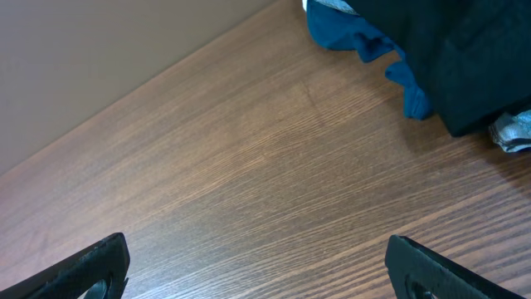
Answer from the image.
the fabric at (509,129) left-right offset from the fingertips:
right: 6.5 inches
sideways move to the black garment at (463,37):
right: 5.6 inches
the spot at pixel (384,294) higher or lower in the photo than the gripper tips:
lower
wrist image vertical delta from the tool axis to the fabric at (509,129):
up: 0.3 inches
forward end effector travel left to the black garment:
5.3 inches
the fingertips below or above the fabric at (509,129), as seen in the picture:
below
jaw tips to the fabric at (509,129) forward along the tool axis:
3.9 inches
